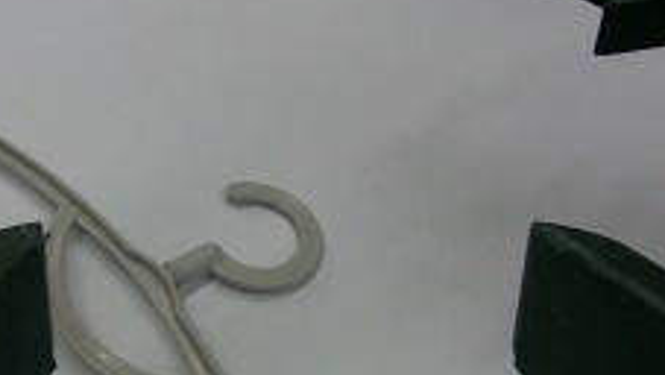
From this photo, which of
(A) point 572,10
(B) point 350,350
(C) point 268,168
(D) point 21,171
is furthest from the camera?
(A) point 572,10

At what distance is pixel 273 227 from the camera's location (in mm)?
320

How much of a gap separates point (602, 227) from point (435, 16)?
20.5cm

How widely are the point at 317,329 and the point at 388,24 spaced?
0.262 meters

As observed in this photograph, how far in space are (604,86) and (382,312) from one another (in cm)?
25.1

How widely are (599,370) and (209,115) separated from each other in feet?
1.011

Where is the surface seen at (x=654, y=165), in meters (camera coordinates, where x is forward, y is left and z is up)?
(0.403, -0.185, 0.012)

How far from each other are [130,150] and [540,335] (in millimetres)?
280

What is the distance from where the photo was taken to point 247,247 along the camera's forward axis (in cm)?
30.8

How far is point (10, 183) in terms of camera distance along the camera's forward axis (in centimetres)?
30.9

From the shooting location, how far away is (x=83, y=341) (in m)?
0.253

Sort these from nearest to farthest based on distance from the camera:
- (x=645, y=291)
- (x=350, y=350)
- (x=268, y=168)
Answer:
(x=645, y=291) → (x=350, y=350) → (x=268, y=168)

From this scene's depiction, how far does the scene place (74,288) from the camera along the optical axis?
0.273 metres

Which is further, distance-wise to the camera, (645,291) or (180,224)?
(180,224)

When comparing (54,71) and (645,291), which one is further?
(54,71)

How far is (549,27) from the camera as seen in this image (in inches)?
19.46

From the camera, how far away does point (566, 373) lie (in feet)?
0.316

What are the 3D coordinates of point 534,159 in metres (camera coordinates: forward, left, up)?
(0.390, -0.114, 0.016)

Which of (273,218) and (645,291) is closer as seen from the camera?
(645,291)

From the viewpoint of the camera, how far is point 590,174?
38.9 centimetres

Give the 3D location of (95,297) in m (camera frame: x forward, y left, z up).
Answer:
(0.272, 0.107, -0.049)

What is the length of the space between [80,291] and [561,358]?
0.754 feet

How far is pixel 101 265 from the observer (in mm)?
285
